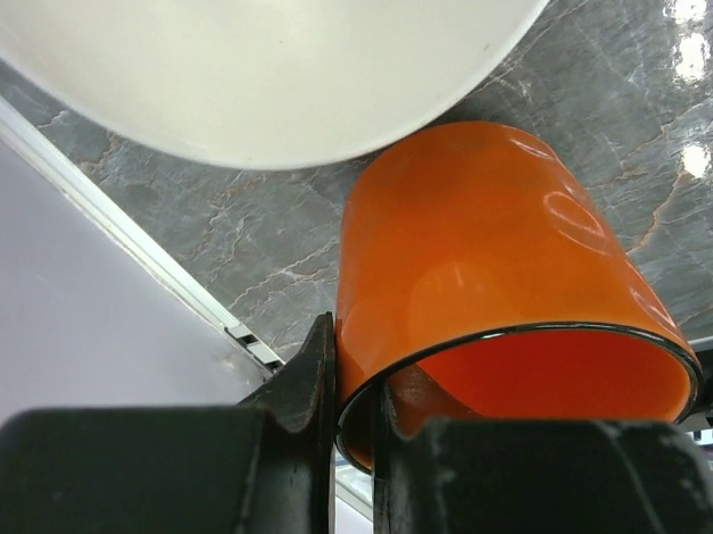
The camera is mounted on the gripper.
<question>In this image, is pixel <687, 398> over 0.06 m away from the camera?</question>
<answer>yes</answer>
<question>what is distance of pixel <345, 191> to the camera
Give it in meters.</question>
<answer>In camera coordinates, pixel <345, 191> has a depth of 0.179 m.</answer>
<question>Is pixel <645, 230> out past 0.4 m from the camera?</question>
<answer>no</answer>
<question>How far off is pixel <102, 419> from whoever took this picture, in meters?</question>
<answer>The distance between the lens and pixel <102, 419> is 0.034 m.</answer>
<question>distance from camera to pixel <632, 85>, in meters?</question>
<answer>The distance between the lens and pixel <632, 85> is 0.142 m.</answer>
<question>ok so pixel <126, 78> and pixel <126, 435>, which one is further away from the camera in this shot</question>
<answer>In this photo, of pixel <126, 78> and pixel <126, 435>, the more distant one is pixel <126, 78>.</answer>
